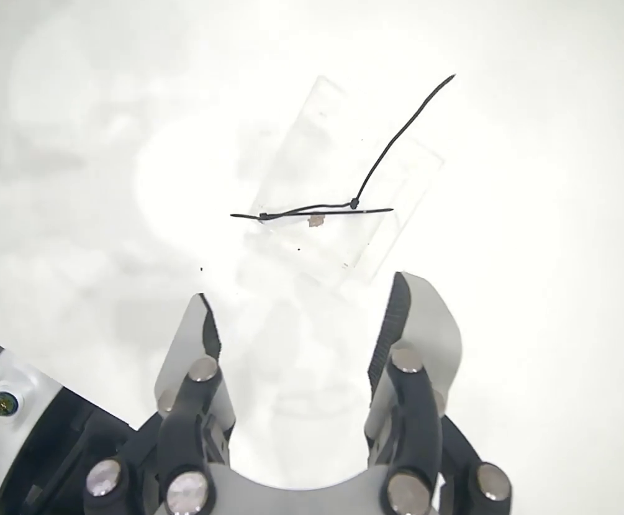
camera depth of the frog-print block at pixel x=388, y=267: No frog-print block visible
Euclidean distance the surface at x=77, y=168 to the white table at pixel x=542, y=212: 37.9 cm
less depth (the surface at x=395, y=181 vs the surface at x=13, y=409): The surface at x=395, y=181
